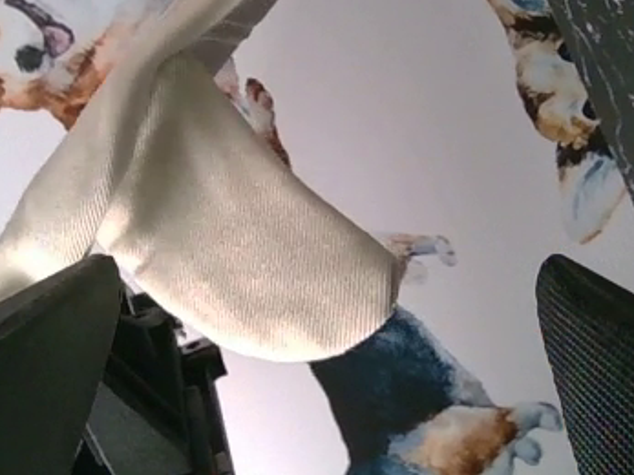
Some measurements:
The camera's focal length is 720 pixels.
* **the surface at 46,238 to the surface at 278,322 dist:** 52 mm.
* **depth to the surface at 278,322:** 144 mm.
* **camera proximity the surface at 322,61 vs the surface at 603,10:** The surface at 603,10.
* **sensor-to-surface at 295,167 distance:** 683 mm.
* **depth at the surface at 260,331:** 146 mm.
* **measured depth of the surface at 388,384:** 692 mm.
